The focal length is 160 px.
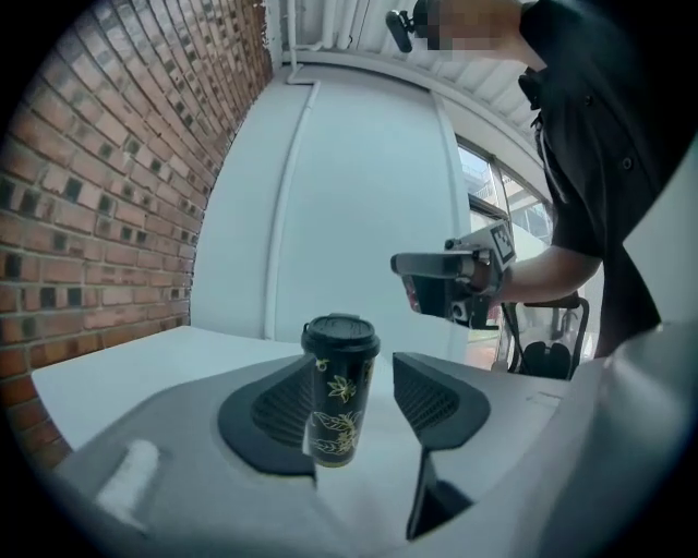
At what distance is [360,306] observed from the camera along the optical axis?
2.236 ft

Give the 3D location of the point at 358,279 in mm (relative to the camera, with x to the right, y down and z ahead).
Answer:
(29, 13, 688)

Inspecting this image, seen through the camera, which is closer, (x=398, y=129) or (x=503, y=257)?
(x=503, y=257)

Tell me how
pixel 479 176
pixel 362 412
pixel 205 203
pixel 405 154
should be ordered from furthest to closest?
1. pixel 479 176
2. pixel 405 154
3. pixel 205 203
4. pixel 362 412

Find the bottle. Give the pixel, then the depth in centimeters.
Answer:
(339, 388), 13.6 centimeters

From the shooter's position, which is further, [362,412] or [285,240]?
[285,240]

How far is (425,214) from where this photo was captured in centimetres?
76.2

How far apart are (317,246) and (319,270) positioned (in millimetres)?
101

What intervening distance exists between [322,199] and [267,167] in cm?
32.3

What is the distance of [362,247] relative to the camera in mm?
699

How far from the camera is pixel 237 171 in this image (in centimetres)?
62.1

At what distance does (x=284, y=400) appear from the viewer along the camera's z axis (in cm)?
6.3

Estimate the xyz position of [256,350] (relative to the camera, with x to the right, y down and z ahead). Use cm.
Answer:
(-33.0, 25.8, 49.9)

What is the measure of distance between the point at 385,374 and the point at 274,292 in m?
0.498

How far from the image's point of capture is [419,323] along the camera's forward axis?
0.720 m

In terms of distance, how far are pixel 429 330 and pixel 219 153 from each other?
1343 mm

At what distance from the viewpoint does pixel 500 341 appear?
1167 mm

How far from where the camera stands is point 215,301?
57.8 centimetres
